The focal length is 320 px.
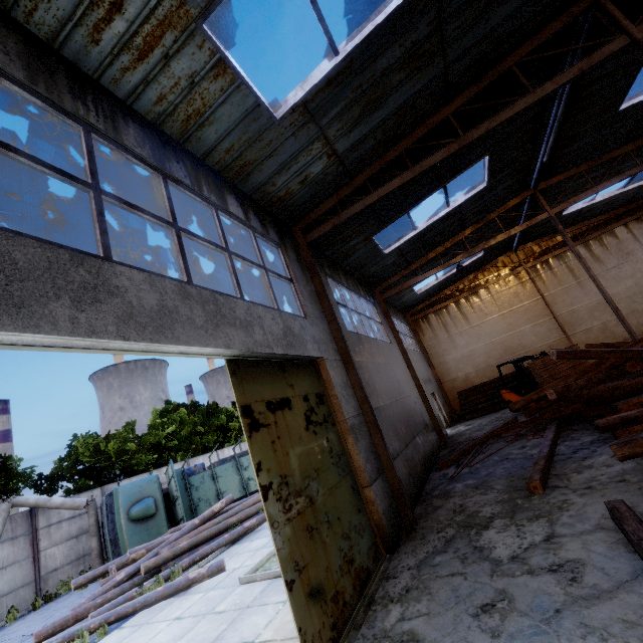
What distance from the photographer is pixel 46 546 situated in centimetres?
1435

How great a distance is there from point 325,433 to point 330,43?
685 cm

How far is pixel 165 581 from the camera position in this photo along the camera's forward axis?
9477mm

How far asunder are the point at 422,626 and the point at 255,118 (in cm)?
806

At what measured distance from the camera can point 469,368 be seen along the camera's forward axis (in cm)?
2128

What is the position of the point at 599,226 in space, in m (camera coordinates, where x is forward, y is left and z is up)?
(19.27, -16.65, 5.69)

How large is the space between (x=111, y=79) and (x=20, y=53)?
1.16 meters

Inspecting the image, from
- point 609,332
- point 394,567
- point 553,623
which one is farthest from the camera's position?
point 609,332

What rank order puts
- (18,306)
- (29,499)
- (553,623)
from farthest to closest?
(29,499)
(553,623)
(18,306)

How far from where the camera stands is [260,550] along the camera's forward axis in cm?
948

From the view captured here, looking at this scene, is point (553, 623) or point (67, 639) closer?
point (553, 623)

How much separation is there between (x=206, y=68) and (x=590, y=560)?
8.49 m

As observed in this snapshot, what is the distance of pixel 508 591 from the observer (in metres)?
3.88

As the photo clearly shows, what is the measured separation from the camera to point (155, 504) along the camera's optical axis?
14734 millimetres

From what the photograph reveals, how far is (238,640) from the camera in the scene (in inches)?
205

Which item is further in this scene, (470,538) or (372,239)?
(372,239)

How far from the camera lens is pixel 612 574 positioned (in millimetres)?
3555

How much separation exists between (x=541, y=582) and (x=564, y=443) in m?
6.01

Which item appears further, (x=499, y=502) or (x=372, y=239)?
(x=372, y=239)

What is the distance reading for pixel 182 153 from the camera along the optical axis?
5.65 m

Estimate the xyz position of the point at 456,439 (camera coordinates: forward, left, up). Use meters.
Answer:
(14.52, -6.10, -5.33)

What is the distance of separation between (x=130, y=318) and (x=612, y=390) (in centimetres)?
1113

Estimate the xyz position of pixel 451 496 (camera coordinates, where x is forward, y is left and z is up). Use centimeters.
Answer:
(770, -312, -420)
